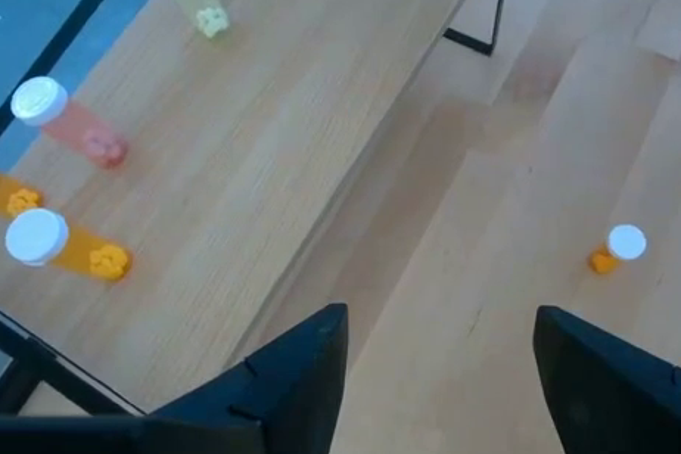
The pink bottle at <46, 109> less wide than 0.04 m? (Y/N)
Y.
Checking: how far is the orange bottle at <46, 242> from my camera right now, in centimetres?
~22.7 cm.
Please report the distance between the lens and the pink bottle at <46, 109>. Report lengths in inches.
~9.7 in.
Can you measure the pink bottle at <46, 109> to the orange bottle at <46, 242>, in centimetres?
~7.3 cm.
